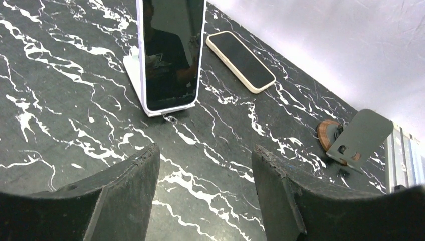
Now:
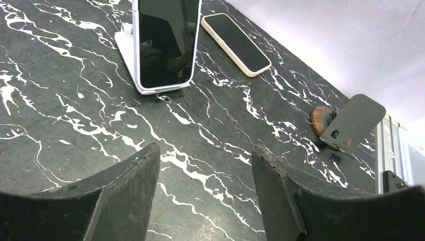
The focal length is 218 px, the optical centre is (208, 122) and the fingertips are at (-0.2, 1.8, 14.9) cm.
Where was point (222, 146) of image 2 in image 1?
[227, 165]
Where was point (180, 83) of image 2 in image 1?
[185, 103]
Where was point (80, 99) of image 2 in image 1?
[91, 123]
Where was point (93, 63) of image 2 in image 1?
[103, 87]
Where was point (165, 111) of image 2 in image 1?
[171, 131]
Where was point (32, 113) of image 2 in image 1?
[47, 139]
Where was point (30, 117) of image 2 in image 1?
[45, 142]
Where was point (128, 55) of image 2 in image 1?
[135, 78]
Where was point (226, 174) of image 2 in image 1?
[232, 193]
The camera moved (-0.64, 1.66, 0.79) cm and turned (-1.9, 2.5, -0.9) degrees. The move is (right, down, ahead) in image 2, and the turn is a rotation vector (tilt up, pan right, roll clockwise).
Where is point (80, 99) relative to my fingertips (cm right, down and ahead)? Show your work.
Same point in image 1: (91, 123)
Lens distortion: small
With the camera's turn undone = (91, 123) rotated by (1.9, -2.5, 0.9) degrees = (78, 114)
Parallax in y = 114 - 99 = 15 px
Pixels from centre = 114 - 122 = -8 px
Depth = (focal length · move down - pixels from centre · move ahead) / parallax = (218 · 1.66 - (-8) · 0.79) / 15 = (361.88 - (-6.32)) / 15 = 368.2 / 15 = 24.5 cm
Right of the camera ≈ -14.5 cm
Down from the camera ≈ -2.7 cm
From the fingertips = (right, down, depth) - fingertips = (-14.5, -2.7, 24.5) - (-0.2, 1.8, 14.9) = (-14.3, -4.5, 9.6) cm
If I closed now, would that point be between the fingertips? no
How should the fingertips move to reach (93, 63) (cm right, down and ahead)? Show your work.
Same point in image 1: (103, 87)
Lens distortion: small
With the camera's turn undone = (103, 87) rotated by (1.9, -2.5, 0.9) degrees = (91, 77)
Parallax in y = 77 - 63 = 14 px
Pixels from centre = 77 - 122 = -45 px
Depth = (focal length · move down - pixels from centre · move ahead) / parallax = (218 · 1.66 - (-45) · 0.79) / 14 = (361.88 - (-35.55)) / 14 = 397.43 / 14 = 28.4 cm
Right of the camera ≈ -15.1 cm
Down from the camera ≈ -7.8 cm
From the fingertips = (right, down, depth) - fingertips = (-15.1, -7.8, 28.4) - (-0.2, 1.8, 14.9) = (-14.9, -9.6, 13.5) cm
If I closed now, would that point be between the fingertips? no
